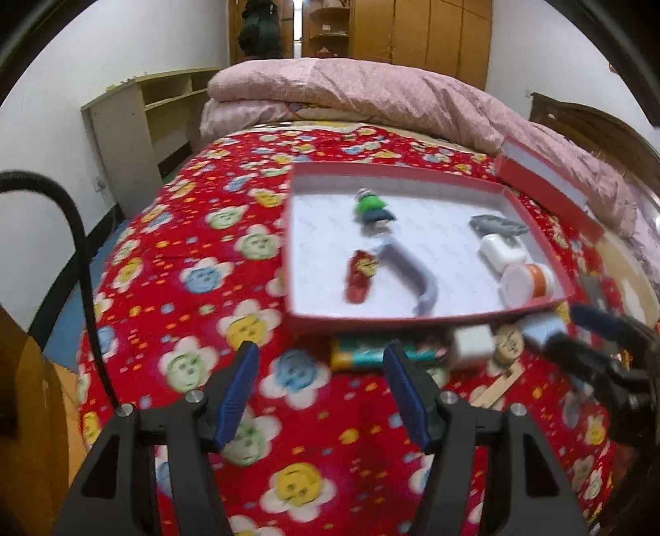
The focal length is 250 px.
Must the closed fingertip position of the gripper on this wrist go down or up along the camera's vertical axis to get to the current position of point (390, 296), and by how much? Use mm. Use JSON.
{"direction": "up", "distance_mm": 24}

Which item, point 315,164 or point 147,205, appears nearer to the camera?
point 315,164

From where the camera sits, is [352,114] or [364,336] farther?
[352,114]

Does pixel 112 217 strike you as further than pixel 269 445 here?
Yes

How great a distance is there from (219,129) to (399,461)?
80.4cm

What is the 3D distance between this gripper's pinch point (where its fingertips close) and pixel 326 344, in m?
0.029

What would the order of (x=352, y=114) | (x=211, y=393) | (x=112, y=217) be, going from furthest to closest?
(x=112, y=217) → (x=352, y=114) → (x=211, y=393)

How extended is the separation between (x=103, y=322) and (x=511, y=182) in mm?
614

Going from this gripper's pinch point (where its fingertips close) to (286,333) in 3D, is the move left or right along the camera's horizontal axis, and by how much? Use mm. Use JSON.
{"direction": "left", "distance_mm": 21}

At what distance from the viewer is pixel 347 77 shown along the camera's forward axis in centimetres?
55.3

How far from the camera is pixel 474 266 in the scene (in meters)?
0.202

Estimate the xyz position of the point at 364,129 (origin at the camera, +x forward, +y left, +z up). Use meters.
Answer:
(0.446, -0.092, 0.314)

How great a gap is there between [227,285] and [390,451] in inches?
6.26

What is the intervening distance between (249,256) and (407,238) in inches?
5.43

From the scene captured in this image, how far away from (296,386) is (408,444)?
78 mm

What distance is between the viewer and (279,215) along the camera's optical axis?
230 mm

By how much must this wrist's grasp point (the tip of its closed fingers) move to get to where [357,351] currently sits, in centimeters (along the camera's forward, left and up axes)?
(1.6, -2.3, -0.7)

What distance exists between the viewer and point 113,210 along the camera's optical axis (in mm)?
1003

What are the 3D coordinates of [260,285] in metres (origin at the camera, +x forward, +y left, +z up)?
(0.181, 0.043, -0.002)

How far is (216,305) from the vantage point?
0.558 feet

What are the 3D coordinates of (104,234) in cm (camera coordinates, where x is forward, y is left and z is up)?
(95.2, 113.2, 25.0)

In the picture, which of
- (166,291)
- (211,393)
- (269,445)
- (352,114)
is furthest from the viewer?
(352,114)

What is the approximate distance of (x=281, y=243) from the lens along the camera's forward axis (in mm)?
206

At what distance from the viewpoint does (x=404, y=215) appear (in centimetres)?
23.5

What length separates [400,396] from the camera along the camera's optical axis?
91 millimetres

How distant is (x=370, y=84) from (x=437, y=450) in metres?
0.795

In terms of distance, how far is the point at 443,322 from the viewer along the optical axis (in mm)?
142
